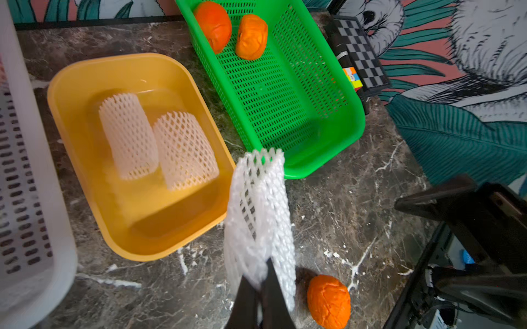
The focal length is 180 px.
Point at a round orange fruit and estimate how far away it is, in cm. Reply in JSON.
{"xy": [251, 42], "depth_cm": 37.1}
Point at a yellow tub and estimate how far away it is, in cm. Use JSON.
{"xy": [151, 220], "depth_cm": 26.3}
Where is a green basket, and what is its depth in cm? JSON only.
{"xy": [288, 95], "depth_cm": 43.3}
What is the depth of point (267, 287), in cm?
7.1
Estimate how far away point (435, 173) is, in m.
0.614
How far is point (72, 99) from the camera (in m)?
0.233
